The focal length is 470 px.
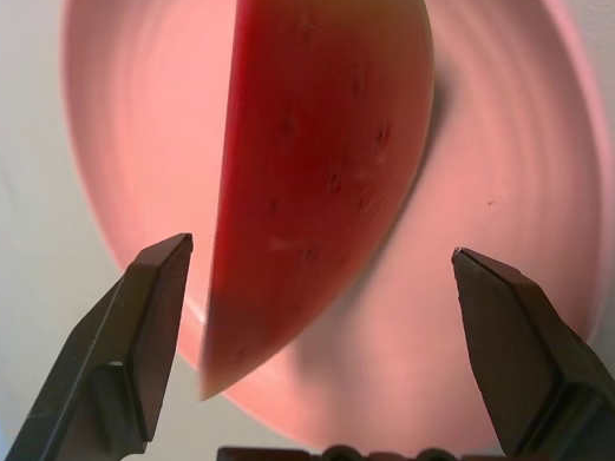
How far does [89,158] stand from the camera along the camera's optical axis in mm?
211

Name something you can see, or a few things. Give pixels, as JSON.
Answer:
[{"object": "red watermelon wedge", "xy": [314, 149]}]

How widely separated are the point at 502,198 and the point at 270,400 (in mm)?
138

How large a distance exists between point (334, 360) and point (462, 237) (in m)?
0.076

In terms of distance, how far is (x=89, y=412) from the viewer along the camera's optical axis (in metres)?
0.073

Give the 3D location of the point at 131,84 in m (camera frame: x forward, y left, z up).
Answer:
(0.189, 0.073, 0.060)

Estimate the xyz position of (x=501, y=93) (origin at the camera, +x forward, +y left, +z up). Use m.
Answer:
(0.119, -0.048, 0.034)

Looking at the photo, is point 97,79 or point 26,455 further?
point 97,79

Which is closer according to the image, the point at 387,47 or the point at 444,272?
the point at 387,47

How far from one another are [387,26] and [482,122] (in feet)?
0.164

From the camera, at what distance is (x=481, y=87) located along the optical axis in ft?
0.403

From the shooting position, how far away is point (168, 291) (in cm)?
10.3

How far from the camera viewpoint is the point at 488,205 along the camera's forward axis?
133 mm

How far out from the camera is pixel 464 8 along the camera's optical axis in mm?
116

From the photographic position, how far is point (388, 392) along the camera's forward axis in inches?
6.83

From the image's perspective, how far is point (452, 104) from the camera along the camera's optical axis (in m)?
0.128

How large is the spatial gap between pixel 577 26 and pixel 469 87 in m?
0.027

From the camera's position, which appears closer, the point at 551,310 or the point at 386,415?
the point at 551,310
